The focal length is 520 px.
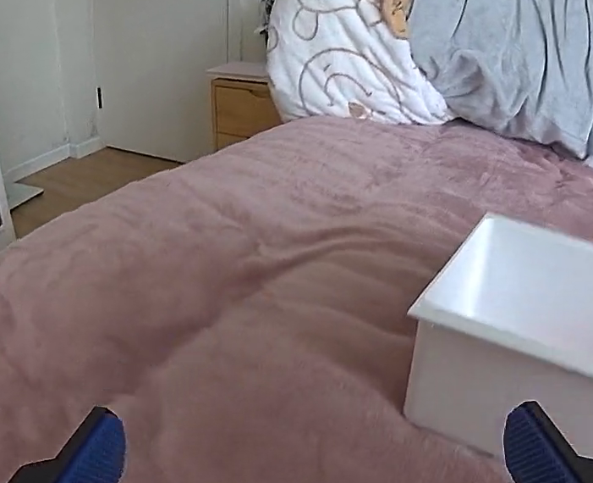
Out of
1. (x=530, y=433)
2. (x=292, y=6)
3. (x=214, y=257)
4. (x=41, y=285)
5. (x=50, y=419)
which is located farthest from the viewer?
(x=292, y=6)

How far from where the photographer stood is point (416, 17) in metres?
0.831

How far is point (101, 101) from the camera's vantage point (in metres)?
2.357

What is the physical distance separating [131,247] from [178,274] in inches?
2.07

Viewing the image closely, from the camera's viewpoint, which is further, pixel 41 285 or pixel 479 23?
pixel 479 23

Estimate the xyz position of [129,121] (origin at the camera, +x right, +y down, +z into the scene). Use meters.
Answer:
(-0.783, -0.568, 2.320)

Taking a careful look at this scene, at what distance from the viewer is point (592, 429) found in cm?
25.0

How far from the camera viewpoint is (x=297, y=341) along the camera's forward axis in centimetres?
38.7

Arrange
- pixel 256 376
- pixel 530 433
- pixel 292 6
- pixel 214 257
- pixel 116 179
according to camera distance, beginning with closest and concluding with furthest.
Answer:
pixel 530 433 → pixel 256 376 → pixel 214 257 → pixel 292 6 → pixel 116 179

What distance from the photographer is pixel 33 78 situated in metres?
2.049

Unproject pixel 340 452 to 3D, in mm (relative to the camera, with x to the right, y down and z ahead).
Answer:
(26, 127, 296)

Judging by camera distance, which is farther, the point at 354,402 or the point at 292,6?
the point at 292,6

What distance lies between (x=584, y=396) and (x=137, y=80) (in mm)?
2275

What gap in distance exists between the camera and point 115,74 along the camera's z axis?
223.8 centimetres

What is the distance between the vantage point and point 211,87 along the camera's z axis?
1.511 meters

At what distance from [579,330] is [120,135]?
2353 mm

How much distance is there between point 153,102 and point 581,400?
221.6 centimetres

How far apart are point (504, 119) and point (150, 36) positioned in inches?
65.65

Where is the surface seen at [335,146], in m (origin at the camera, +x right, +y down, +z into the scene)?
(0.056, -0.137, 0.741)

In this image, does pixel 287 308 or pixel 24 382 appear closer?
pixel 24 382

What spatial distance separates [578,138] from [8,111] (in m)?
2.135

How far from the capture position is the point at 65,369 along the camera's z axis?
320mm

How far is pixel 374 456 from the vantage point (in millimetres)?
294
